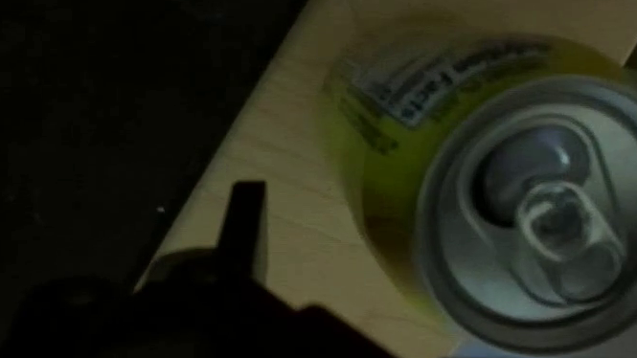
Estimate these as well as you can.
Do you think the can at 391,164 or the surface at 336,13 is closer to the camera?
can at 391,164
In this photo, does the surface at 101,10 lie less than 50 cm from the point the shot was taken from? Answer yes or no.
yes
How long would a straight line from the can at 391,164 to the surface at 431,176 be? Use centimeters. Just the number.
1.3
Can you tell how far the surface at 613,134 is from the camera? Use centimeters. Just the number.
12.1
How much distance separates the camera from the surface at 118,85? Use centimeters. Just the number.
22.5
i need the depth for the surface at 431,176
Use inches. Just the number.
4.8
